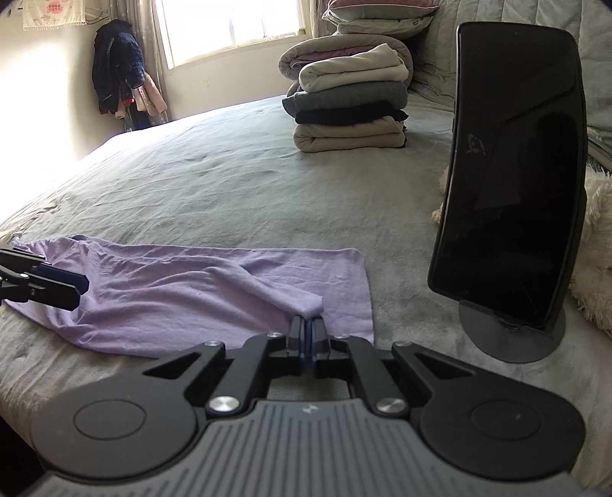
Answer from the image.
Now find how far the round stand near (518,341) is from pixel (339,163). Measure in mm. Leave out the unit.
342
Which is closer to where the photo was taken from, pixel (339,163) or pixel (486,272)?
pixel (486,272)
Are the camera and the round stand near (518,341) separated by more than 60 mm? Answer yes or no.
Yes
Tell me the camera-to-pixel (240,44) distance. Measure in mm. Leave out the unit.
2110
